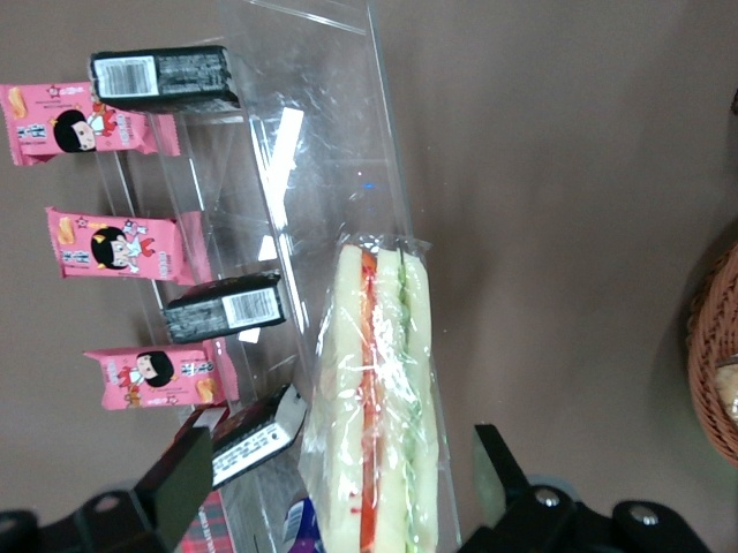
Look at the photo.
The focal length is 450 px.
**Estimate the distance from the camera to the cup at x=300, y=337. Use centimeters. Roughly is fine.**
I don't see any cup in this image.

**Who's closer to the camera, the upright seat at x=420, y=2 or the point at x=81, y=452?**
This photo doesn't show any upright seat.

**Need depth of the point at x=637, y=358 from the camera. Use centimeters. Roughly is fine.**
Approx. 42 centimetres.

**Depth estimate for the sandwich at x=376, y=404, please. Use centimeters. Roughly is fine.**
Approx. 20 centimetres.

